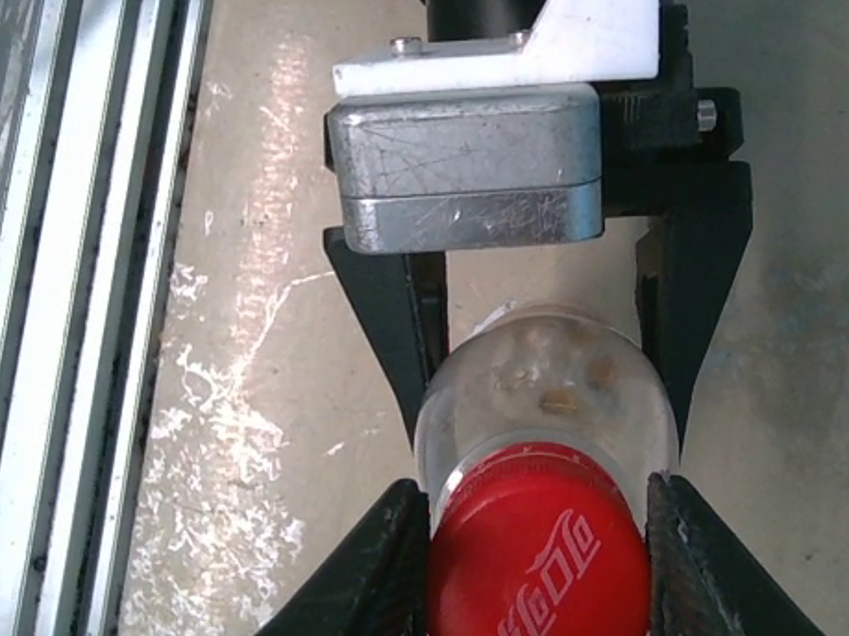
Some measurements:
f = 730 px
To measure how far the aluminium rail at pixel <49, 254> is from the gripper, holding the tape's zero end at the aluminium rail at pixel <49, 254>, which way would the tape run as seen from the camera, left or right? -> right
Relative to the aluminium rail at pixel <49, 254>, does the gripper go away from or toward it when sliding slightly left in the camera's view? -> toward
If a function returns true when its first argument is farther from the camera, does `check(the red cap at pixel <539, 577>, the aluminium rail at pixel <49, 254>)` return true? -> no
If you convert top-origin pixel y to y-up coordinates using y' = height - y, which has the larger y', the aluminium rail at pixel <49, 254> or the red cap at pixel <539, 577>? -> the aluminium rail
